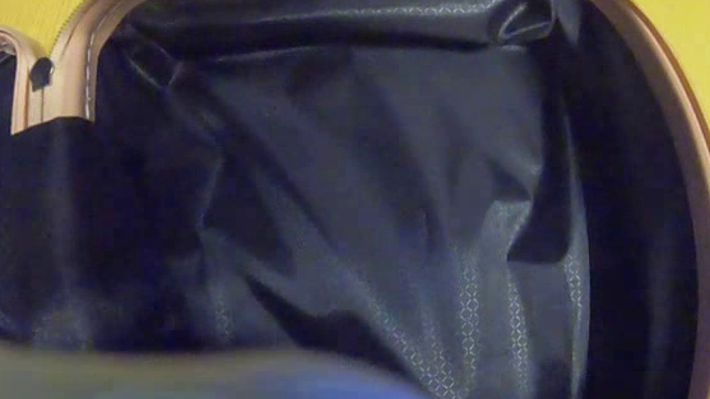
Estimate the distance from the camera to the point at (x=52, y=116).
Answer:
about 5.0 inches
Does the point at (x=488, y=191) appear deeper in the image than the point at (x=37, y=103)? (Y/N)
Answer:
Y
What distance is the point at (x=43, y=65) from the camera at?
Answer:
about 4.8 inches
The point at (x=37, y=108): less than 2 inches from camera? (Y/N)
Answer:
N
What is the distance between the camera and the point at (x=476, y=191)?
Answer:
about 8.1 inches
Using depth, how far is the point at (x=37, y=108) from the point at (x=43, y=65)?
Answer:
about 0.9 inches
